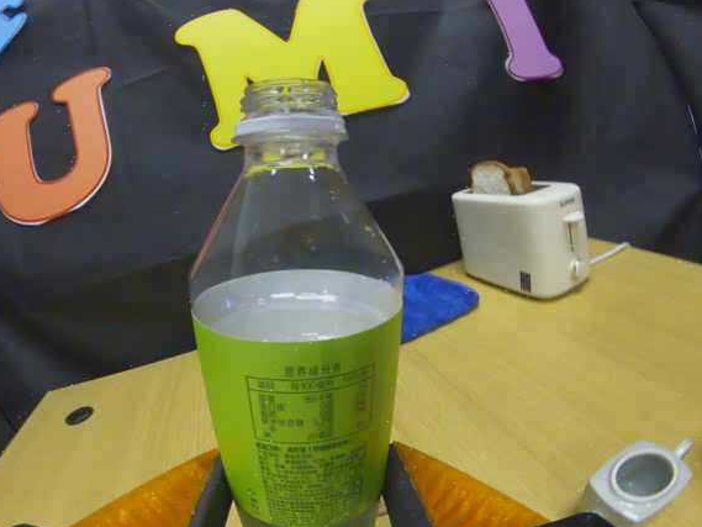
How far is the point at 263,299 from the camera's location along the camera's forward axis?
0.09 meters

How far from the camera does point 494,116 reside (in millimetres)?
679

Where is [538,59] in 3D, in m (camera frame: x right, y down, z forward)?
(0.404, -0.483, 0.652)

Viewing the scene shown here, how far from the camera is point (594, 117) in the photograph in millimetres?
658

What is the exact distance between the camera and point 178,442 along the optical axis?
1.201 feet

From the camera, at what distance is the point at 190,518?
82 mm

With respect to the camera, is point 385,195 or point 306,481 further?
point 385,195

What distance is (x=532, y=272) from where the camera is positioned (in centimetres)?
49.0

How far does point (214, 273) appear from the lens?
9.9cm

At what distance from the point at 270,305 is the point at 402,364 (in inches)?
14.70

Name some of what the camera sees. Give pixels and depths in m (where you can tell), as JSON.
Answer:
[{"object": "toaster", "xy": [522, 240], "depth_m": 0.488}, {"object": "water bottle", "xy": [296, 332]}]

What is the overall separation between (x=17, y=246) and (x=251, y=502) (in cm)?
68.7

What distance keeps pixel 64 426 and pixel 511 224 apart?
70.9 cm

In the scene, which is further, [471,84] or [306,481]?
[471,84]

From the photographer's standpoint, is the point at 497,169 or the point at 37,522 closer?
the point at 37,522

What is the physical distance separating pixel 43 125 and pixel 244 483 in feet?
2.42

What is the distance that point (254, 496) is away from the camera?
104 millimetres

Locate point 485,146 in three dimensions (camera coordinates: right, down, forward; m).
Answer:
(0.257, -0.251, 0.686)
